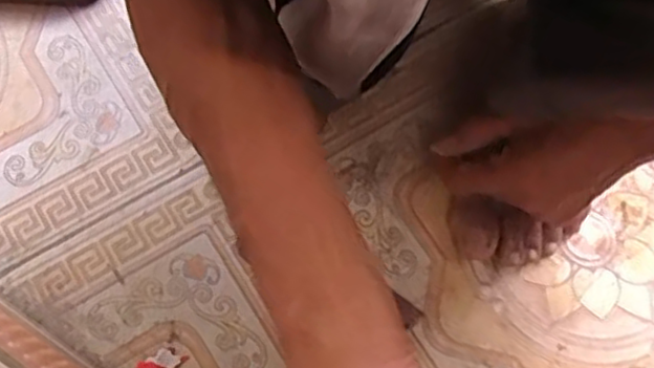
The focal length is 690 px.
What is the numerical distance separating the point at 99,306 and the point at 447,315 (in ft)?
0.826

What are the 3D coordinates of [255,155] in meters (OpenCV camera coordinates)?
(-0.035, -0.013, 0.323)

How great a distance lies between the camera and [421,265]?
53.0 centimetres

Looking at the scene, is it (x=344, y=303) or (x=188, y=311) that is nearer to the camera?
(x=344, y=303)

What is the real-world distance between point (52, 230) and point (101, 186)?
0.159 feet

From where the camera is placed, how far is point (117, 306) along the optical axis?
483 mm

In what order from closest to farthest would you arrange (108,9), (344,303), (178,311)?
(344,303), (178,311), (108,9)

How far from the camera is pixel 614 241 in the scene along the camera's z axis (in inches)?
21.98

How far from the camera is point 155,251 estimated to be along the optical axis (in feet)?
1.640

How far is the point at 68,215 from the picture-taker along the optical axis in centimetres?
49.7

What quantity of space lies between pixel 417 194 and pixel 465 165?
0.069 m

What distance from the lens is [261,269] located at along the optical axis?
0.306 m

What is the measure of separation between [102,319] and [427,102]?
0.301m

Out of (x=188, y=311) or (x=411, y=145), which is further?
(x=411, y=145)

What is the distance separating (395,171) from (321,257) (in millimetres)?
246

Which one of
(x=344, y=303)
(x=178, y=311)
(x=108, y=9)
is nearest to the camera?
(x=344, y=303)

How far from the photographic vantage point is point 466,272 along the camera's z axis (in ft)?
1.745

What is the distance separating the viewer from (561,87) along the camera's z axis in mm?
426

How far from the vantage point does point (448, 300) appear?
52.4 cm

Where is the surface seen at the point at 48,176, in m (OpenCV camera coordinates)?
(-0.213, -0.005, 0.504)

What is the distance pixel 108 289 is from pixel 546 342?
1.042ft

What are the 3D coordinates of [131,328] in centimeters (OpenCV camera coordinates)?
(-14.0, 10.4, 48.0)
